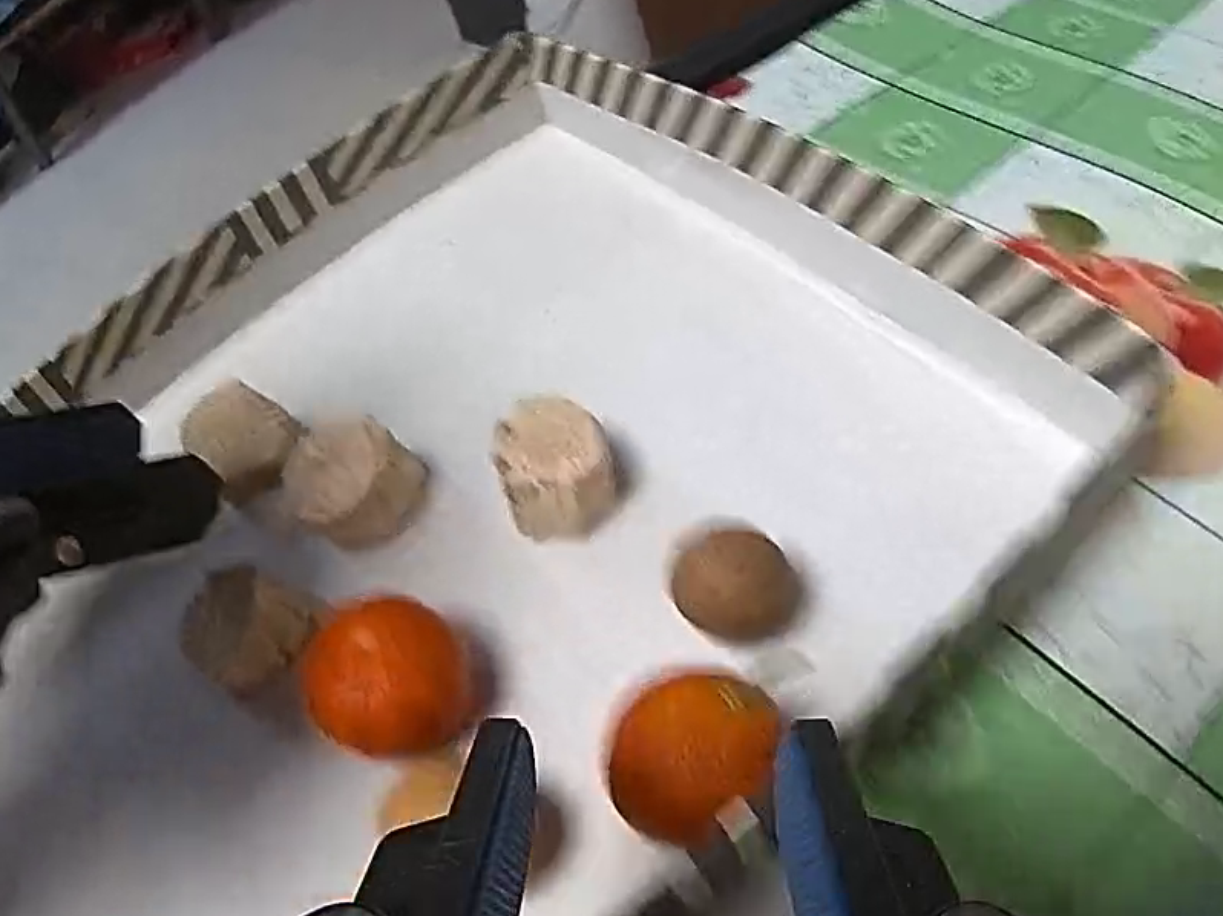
Q1. Suppose the image is a map with north at the bottom. Is the small tan round fruit at (728, 581) north of the orange at (695, 739)?
A1. no

Q2. Printing this photo line by line beginning at the top, would the orange at (695, 739) start printing earlier than the small tan round fruit at (728, 581)?
A2. no

Q3. Pushing it toward the image centre, which direction does the tray at (797, 345) go: right or left?
A3. left

